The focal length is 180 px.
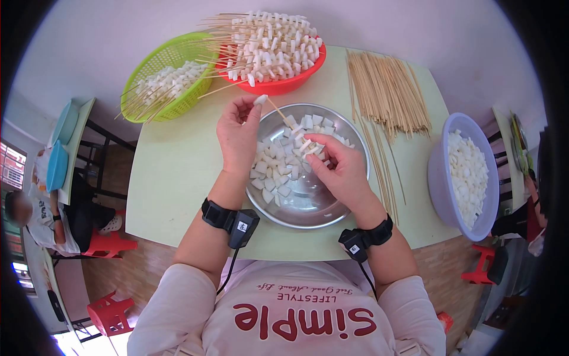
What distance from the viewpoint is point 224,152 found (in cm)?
27.4

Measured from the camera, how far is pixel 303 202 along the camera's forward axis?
0.35 meters

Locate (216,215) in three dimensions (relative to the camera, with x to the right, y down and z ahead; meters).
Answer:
(-0.092, 0.068, 0.270)

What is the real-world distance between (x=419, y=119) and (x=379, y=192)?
0.23 m

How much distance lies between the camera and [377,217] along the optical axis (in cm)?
24.8

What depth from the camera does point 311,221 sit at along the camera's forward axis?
0.32 meters

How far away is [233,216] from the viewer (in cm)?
28.4

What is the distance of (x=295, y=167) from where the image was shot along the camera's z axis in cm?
35.1

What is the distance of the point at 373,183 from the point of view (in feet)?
1.12

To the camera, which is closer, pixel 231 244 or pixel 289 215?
pixel 231 244

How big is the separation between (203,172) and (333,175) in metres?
0.26

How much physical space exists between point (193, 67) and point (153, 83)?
0.11 m

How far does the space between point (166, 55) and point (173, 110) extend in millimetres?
265

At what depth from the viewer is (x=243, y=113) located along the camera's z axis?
313mm

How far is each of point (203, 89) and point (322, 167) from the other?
13.23 inches

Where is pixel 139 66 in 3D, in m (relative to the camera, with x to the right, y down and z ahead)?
(-0.407, -0.317, 0.363)

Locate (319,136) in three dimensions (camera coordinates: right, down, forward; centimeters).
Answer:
(6.8, -5.4, 26.5)

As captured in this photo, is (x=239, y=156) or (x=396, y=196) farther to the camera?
(x=396, y=196)

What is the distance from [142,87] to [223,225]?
18.04 inches

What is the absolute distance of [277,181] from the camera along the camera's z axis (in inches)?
13.85

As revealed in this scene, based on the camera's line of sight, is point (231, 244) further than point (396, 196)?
No
